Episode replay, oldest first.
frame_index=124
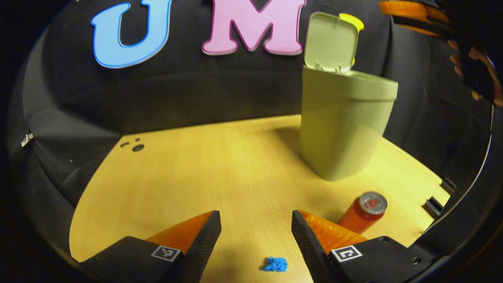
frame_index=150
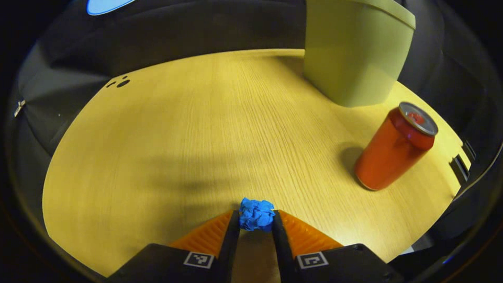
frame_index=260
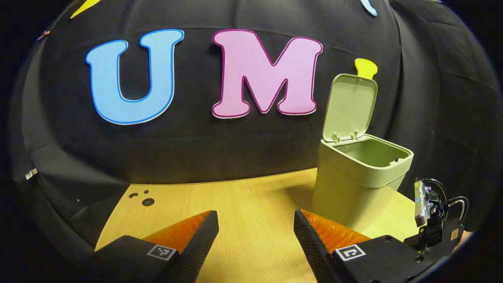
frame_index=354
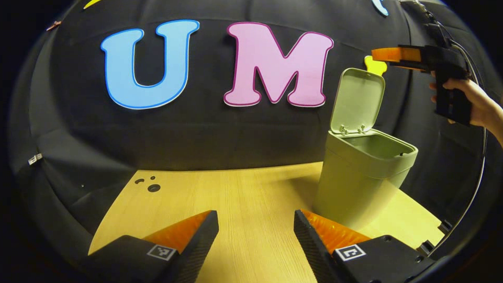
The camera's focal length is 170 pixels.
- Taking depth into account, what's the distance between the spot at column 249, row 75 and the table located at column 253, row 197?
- Roughly 42.5 cm.
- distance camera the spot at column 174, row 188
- Roughly 54.1 cm.
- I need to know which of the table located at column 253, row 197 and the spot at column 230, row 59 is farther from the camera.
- The table located at column 253, row 197.
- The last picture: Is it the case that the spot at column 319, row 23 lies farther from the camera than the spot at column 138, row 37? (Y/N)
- Y.
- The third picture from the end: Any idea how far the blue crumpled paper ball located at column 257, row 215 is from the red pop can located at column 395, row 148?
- Roughly 14.2 cm.
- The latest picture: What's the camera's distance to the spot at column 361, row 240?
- Roughly 7.4 cm.
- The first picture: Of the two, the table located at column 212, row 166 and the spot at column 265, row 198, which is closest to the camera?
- The spot at column 265, row 198.
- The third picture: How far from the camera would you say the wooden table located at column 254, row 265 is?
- Roughly 28.9 cm.
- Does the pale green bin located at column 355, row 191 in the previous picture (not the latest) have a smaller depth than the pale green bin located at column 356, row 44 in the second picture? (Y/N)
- N.
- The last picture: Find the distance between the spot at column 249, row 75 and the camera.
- Roughly 42.6 cm.
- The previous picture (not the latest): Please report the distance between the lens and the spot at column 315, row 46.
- Roughly 41.3 cm.
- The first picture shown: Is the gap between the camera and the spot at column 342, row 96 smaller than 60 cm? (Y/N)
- Y.
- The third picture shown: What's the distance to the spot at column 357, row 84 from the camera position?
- Roughly 34.0 cm.
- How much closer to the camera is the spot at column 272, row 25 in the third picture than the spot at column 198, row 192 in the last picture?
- 16.5 cm.
